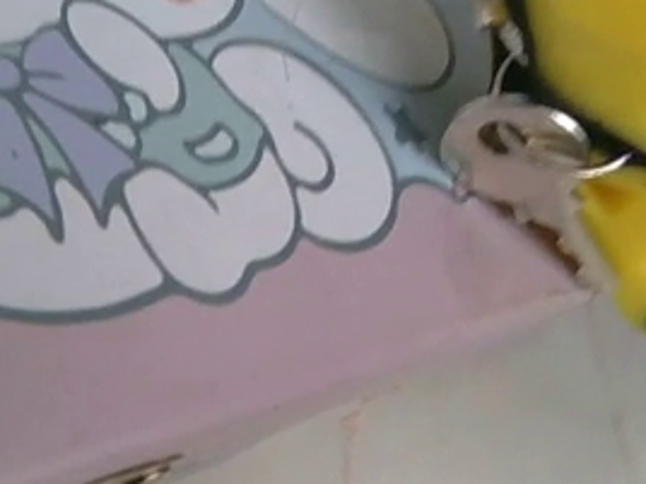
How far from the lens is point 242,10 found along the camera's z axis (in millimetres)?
96

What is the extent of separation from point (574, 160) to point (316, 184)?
0.03 meters

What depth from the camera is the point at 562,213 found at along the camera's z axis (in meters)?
0.10

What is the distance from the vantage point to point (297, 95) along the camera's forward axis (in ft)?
0.32

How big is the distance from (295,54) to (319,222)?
0.02m

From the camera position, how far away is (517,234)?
11.1cm

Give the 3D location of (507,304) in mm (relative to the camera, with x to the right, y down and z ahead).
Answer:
(20, 7, 105)

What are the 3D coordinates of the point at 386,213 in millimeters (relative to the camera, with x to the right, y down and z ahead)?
(6, -3, 97)

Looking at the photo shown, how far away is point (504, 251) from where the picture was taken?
4.25 inches

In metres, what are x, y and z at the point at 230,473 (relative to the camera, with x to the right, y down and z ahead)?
(-0.016, 0.040, 0.161)

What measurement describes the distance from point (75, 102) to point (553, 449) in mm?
189

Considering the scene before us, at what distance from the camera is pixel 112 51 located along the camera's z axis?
0.261 feet

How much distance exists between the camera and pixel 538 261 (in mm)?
111

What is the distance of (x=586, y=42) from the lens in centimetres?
9.2

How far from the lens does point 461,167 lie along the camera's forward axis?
0.346 ft
